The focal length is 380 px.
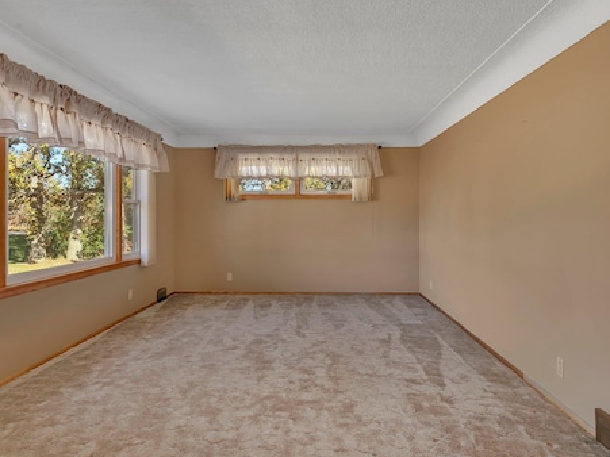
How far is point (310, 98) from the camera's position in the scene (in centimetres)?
389

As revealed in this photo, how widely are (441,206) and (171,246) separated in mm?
3806

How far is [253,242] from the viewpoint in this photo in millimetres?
5734

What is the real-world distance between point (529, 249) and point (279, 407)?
6.71 ft

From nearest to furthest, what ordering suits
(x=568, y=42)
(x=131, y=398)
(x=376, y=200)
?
(x=568, y=42)
(x=131, y=398)
(x=376, y=200)

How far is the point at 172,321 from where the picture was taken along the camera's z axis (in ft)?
14.3

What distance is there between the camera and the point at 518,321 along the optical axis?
2.90m

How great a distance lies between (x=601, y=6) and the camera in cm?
190

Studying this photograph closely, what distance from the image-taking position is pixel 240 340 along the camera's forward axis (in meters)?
3.73

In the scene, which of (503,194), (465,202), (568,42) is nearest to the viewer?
(568,42)

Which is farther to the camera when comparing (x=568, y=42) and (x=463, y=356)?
(x=463, y=356)

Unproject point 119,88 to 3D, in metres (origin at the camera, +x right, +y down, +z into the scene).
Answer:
(-1.80, -1.36, 3.67)

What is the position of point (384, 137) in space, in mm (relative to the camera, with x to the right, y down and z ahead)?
(1191, -1365, 5588)

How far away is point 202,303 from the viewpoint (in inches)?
204

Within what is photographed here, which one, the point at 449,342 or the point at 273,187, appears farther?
the point at 273,187

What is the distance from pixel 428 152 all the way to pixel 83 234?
14.0 feet

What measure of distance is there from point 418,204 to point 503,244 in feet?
8.43

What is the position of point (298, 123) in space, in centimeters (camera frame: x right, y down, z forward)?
(-9, -141, 505)

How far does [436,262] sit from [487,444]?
10.1 ft

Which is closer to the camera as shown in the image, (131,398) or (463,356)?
(131,398)

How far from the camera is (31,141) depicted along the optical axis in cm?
273

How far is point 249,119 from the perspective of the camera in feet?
15.8

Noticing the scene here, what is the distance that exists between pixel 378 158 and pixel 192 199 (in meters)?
2.81
